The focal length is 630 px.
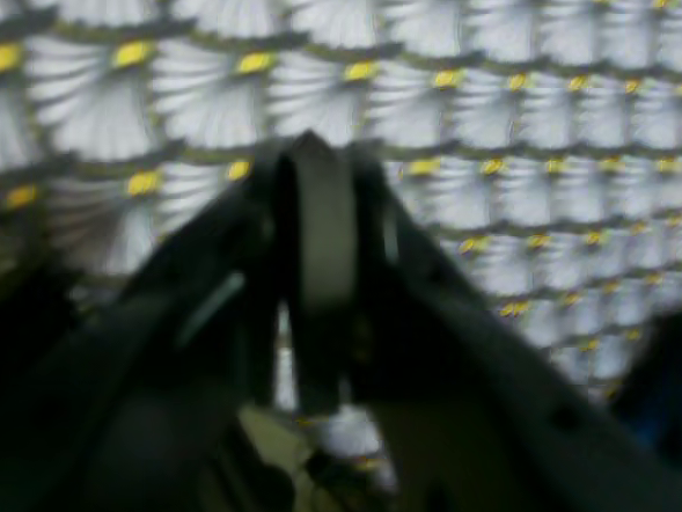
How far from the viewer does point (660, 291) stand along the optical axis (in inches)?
10.99

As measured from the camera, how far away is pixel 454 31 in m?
0.168

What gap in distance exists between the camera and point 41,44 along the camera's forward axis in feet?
0.392

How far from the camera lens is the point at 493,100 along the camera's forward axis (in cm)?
18.5

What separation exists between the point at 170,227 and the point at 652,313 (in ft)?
0.729

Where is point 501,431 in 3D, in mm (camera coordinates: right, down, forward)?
(16, 18, 67)

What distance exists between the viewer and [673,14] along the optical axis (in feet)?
0.682

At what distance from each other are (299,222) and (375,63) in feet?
0.270

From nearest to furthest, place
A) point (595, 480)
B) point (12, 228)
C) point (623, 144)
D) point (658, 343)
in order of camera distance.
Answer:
point (595, 480)
point (12, 228)
point (623, 144)
point (658, 343)

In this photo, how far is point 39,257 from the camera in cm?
13.8

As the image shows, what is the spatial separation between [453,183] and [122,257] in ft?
0.327

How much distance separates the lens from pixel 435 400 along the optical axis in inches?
3.18

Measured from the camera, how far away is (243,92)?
14.6cm

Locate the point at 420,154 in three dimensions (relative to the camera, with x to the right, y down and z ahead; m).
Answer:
(0.023, -0.029, 0.182)

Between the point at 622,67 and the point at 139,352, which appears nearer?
the point at 139,352

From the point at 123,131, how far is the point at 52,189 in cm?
2.0

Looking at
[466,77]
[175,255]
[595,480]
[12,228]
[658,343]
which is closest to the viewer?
[595,480]

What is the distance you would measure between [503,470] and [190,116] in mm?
106

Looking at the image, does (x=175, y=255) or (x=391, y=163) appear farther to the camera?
(x=391, y=163)

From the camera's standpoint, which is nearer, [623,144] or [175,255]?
[175,255]

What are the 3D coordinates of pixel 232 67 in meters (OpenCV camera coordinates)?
(-0.025, -0.044, 0.142)

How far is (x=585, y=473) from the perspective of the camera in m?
0.061

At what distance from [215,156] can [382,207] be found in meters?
0.068
